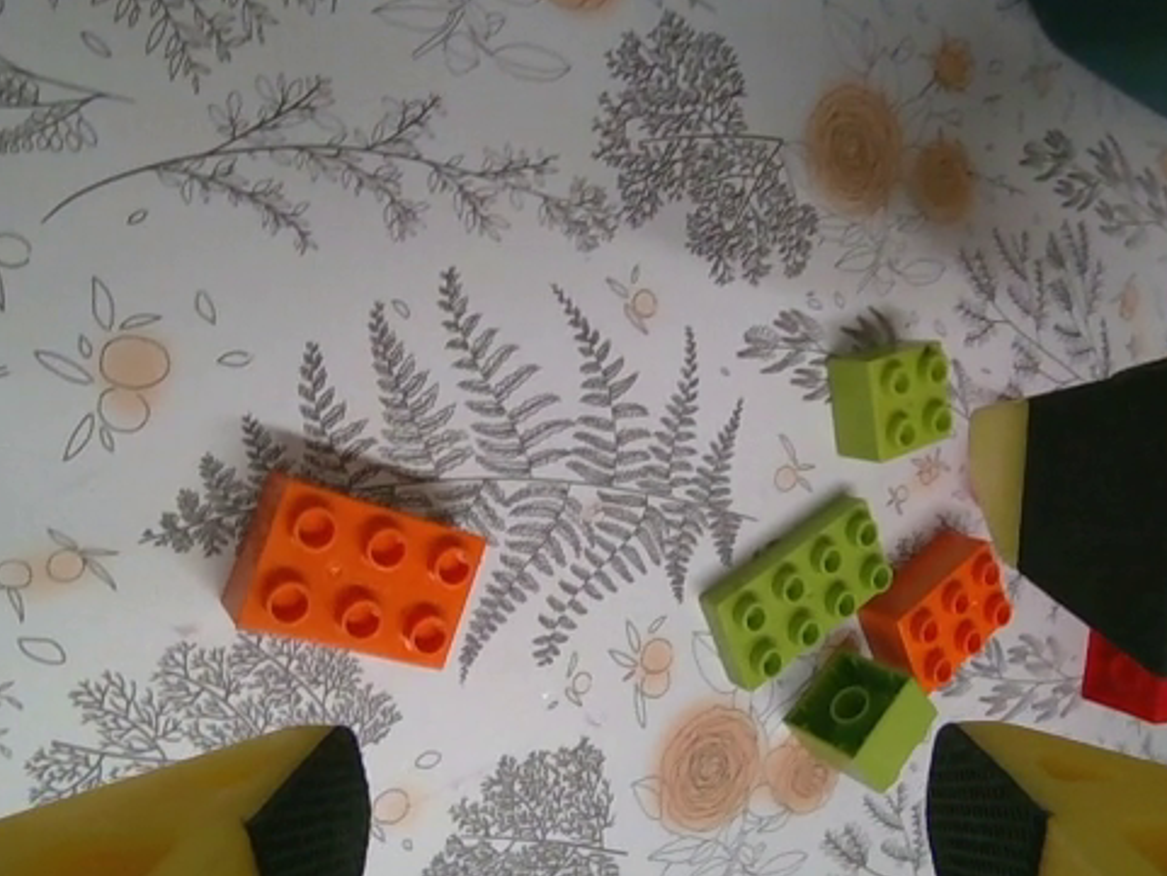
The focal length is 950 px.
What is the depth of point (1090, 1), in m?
0.309
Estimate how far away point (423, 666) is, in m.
0.214
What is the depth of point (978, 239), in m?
0.328
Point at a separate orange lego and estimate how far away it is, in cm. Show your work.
Location: (333, 571)
Endpoints: (243, 545), (461, 614)
Size in the image = √((461 − 243)² + (614 − 545)²) = 229 px
Physical size ≈ 5.0 cm
Depth = focal length × physical size / size in the image = 950 × 5.0 / 229 = 20.7 cm
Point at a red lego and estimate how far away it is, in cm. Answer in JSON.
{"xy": [1119, 685], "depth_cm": 37.4}
